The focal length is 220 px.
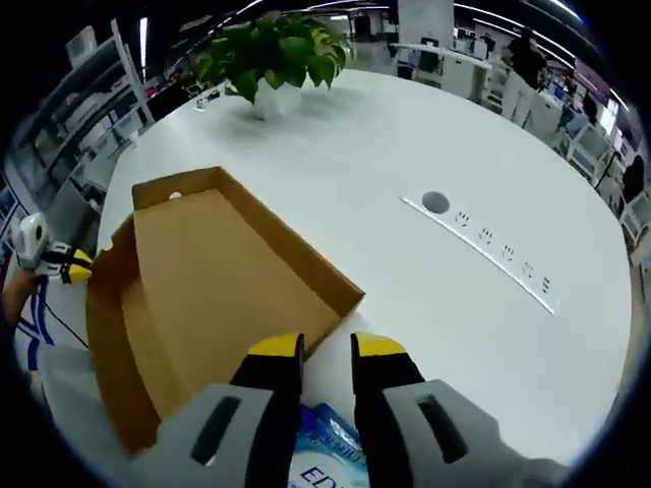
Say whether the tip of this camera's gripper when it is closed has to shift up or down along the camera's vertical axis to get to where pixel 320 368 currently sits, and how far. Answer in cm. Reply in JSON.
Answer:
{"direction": "down", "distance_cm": 6.7}

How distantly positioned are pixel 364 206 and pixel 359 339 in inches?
8.14

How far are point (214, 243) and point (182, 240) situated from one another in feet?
0.133

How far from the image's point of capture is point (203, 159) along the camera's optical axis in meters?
0.429

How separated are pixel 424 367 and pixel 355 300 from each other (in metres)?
0.101

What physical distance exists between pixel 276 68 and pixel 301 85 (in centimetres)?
8.7

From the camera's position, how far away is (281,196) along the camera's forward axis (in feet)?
1.022

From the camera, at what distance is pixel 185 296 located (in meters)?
0.158

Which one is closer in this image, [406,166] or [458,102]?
[406,166]

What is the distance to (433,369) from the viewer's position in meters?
0.162

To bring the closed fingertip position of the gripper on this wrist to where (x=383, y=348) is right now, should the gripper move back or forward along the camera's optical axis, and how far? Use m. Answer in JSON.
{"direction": "back", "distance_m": 0.038}

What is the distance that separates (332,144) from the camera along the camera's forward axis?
0.374 meters

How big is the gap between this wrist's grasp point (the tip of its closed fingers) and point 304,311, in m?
0.069

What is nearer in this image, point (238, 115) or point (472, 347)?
point (472, 347)

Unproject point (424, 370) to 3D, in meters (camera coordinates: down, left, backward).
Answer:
(0.126, -0.094, -0.163)

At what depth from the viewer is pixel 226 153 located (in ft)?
1.380

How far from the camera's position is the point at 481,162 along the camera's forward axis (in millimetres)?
312

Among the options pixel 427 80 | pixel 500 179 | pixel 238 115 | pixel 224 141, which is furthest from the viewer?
pixel 427 80

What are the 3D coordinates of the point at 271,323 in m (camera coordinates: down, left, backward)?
(0.071, 0.047, -0.168)

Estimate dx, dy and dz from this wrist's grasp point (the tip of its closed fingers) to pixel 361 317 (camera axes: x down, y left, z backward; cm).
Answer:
(2.2, -2.4, -7.5)

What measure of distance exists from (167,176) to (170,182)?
0.011 meters

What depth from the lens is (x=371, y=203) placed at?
0.923 ft

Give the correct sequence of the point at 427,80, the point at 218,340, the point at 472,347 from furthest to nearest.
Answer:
the point at 427,80 → the point at 472,347 → the point at 218,340

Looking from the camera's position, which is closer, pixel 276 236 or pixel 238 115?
pixel 276 236

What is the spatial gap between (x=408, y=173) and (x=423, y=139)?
123 millimetres

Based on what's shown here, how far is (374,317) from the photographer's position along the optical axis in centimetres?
20.1

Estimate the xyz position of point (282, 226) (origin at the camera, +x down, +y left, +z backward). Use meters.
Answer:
(-0.015, 0.046, -0.219)
